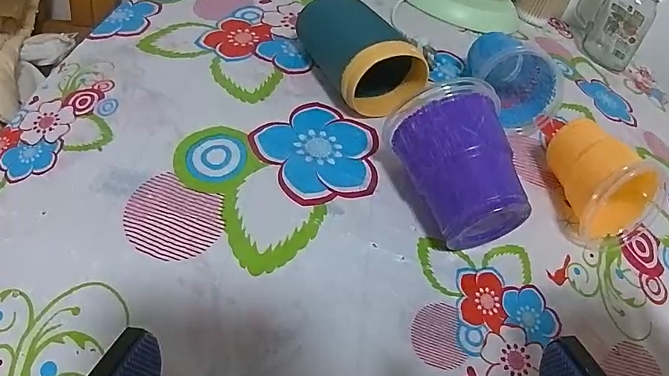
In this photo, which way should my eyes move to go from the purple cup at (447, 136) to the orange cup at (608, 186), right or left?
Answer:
Right
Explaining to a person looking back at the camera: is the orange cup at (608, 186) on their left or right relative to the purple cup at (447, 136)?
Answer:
Left
